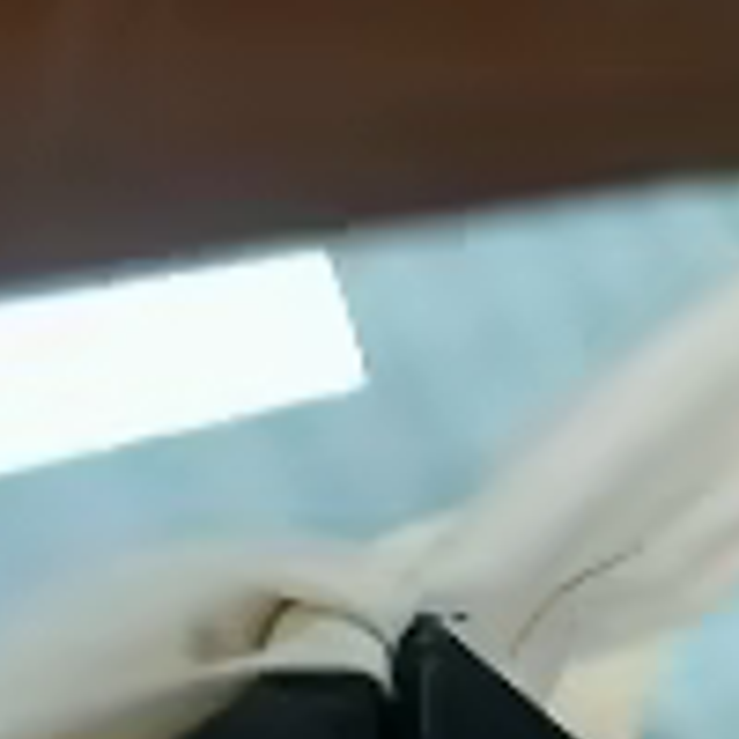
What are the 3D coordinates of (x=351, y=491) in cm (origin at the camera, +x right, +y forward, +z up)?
(-0.9, 84.5, -5.8)

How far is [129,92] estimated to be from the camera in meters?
0.971

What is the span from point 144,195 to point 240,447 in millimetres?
162

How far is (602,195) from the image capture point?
3.556ft

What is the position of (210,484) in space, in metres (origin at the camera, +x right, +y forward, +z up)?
(-0.073, 0.817, -0.053)

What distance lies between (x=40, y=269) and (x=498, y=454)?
245 mm

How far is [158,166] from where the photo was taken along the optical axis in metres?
0.942

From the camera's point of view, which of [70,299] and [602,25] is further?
[602,25]

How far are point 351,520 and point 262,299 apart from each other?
0.450 ft

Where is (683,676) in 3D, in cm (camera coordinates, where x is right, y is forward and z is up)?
(15.3, 85.9, -14.9)

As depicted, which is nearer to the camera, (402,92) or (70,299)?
(70,299)

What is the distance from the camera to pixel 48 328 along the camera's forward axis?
0.835 metres

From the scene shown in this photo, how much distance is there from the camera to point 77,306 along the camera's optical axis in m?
0.852

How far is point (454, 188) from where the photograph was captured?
40.66 inches

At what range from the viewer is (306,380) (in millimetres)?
881

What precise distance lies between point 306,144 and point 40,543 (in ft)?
1.095

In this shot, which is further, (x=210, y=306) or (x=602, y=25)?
(x=602, y=25)

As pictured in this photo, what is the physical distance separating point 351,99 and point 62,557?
39.3 centimetres

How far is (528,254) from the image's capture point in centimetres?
101.8

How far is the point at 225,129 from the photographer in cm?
98.3

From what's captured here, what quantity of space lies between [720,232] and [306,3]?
11.53 inches
